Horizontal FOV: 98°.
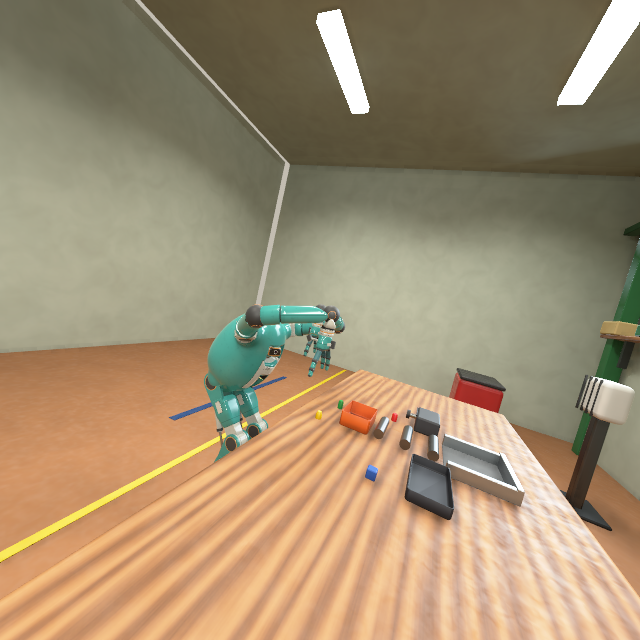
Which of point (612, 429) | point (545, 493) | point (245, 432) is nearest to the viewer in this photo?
point (545, 493)

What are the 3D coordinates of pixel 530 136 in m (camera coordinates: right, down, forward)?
(2.827, -2.465, 3.708)

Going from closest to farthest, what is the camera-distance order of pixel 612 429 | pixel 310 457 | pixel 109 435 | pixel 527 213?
1. pixel 310 457
2. pixel 109 435
3. pixel 612 429
4. pixel 527 213

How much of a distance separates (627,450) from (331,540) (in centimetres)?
456.0

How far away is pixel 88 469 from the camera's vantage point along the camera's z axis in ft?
5.50

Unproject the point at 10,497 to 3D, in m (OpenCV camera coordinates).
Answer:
(-1.562, 0.896, 1.394)

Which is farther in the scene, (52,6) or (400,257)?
(400,257)

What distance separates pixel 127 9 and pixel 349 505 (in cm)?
526.0

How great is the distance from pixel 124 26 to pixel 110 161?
1493 millimetres

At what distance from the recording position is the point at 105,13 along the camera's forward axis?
301.2 centimetres

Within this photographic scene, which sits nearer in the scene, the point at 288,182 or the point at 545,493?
the point at 545,493

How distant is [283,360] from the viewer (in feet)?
17.11

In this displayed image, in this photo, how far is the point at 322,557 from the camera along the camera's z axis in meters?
0.53

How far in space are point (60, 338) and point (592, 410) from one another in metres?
5.61

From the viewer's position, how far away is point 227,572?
1.526 ft

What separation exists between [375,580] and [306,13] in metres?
4.21

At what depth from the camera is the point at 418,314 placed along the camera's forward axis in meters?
5.13

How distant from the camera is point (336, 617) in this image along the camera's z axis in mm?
436

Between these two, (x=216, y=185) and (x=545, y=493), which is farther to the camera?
(x=216, y=185)

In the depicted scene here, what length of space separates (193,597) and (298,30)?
14.258ft

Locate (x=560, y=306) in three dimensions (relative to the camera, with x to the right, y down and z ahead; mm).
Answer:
(3775, -212, 4333)

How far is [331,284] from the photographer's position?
5.79 m

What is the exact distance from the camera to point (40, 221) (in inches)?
115.88
